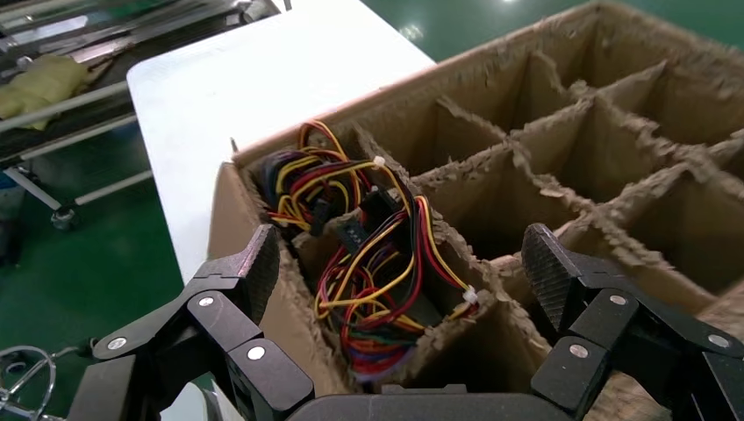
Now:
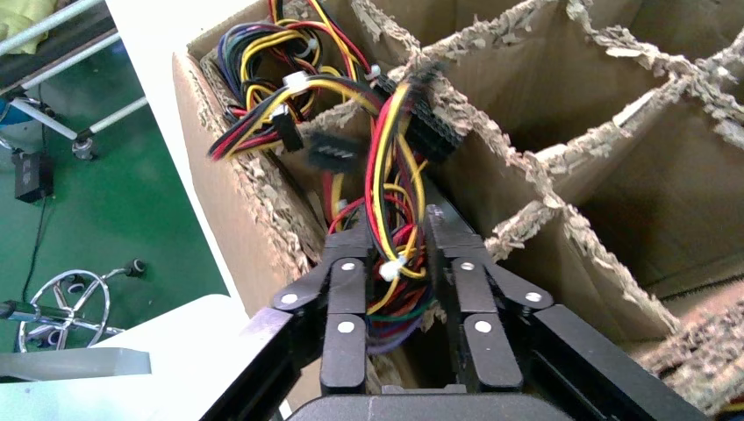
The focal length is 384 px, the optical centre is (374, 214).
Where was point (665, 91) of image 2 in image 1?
[578, 223]
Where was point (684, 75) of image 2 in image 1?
[590, 213]
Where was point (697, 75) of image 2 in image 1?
[599, 214]
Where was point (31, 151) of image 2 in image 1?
[4, 218]
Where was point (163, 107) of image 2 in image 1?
[169, 191]
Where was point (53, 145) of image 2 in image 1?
[30, 213]
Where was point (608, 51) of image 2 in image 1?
[541, 191]
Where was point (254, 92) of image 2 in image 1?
[285, 200]
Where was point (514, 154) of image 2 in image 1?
[475, 260]
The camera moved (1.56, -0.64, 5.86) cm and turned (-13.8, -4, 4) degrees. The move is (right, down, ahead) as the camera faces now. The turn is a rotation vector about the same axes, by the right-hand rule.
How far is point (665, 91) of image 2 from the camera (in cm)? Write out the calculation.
Same point in image 1: (578, 223)
Lens distortion: small
Corrected for the turn = (578, 223) rotated by (13.8, 4, -4) degrees = (617, 111)
Shift in x = 617 - 665 = -48 px
Pixels from centre = 617 - 374 = 243 px
Depth = (focal length · move right - pixels from centre · move ahead) / shift = (384 · 1.56 - 243 · 5.86) / (-48) = (599.04 - 1423.98) / (-48) = -824.94 / (-48) = 17.2 cm
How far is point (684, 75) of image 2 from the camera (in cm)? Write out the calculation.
Same point in image 1: (590, 213)
Lens distortion: small
Corrected for the turn = (590, 213) rotated by (13.8, 4, -4) degrees = (632, 99)
Shift in x = 632 - 684 = -52 px
Pixels from centre = 632 - 374 = 258 px
Depth = (focal length · move right - pixels from centre · move ahead) / shift = (384 · 1.56 - 258 · 5.86) / (-52) = (599.04 - 1511.88) / (-52) = -912.84 / (-52) = 17.6 cm
